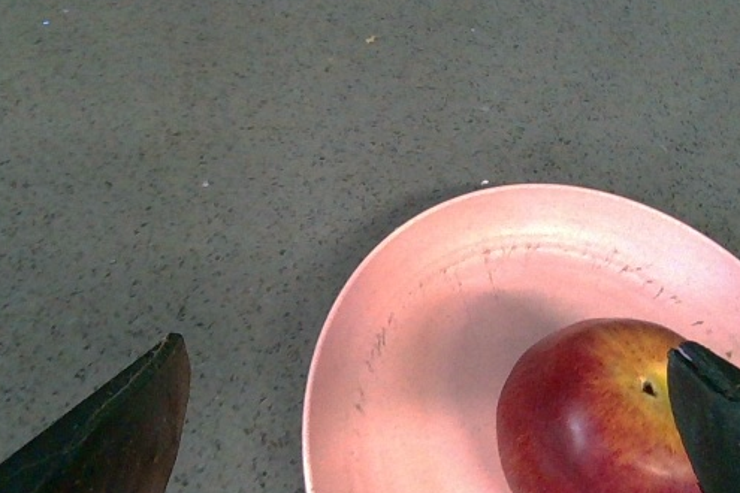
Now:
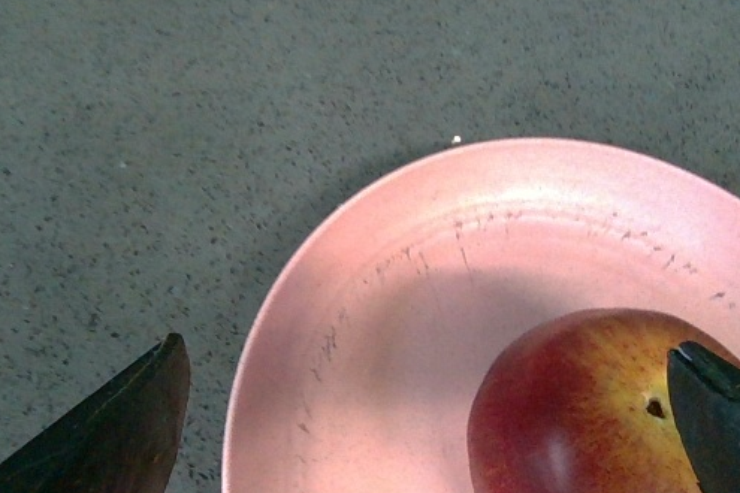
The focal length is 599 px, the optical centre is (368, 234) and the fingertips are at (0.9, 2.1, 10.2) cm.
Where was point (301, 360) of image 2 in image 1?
[357, 353]
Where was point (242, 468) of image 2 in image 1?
[315, 436]
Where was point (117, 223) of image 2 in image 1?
[201, 232]
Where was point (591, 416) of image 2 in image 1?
[601, 390]
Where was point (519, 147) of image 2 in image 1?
[540, 190]
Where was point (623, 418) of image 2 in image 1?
[624, 392]
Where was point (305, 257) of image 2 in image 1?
[365, 270]
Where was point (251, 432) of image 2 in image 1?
[321, 408]
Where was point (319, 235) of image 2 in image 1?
[377, 252]
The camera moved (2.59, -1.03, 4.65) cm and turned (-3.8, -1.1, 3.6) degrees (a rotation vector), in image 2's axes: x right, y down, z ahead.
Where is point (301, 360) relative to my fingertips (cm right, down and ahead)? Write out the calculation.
Match in image 1: (357, 353)
Lens distortion: small
Without the rotation = (357, 353) rotated by (3.8, 1.1, -3.6) degrees = (375, 312)
Parallax in x = 375 - 301 = 74 px
Pixels from centre = 375 - 368 = 7 px
Depth = (focal length × move right - pixels from centre × move ahead) / parallax = (599 × 2.59 - 7 × 4.65) / 74 = (1551.41 - 32.55) / 74 = 1518.86 / 74 = 20.5 cm
Right of the camera = (x - centre x) × depth / focal length = (301 - 368) × 20.5 / 599 = -2.3 cm
Down from the camera = (y - centre y) × depth / focal length = (360 - 234) × 20.5 / 599 = 4.3 cm
Offset = (right, down, depth) - fingertips = (-2.3, 4.3, 20.5) - (0.9, 2.1, 10.2) = (-3.2, 2.2, 10.3) cm
Between the fingers? no
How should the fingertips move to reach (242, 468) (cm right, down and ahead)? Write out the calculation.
Match in image 1: (315, 436)
Lens distortion: small
Without the rotation = (315, 436) rotated by (3.8, 1.1, -3.6) degrees = (339, 395)
Parallax in x = 339 - 242 = 97 px
Pixels from centre = 339 - 368 = -29 px
Depth = (focal length × move right - pixels from centre × move ahead) / parallax = (599 × 2.59 - (-29) × 4.65) / 97 = (1551.41 - (-134.85)) / 97 = 1686.26 / 97 = 17.4 cm
Right of the camera = (x - centre x) × depth / focal length = (242 - 368) × 17.4 / 599 = -3.7 cm
Down from the camera = (y - centre y) × depth / focal length = (468 - 234) × 17.4 / 599 = 6.8 cm
Offset = (right, down, depth) - fingertips = (-3.7, 6.8, 17.4) - (0.9, 2.1, 10.2) = (-4.6, 4.7, 7.2) cm
Between the fingers? no
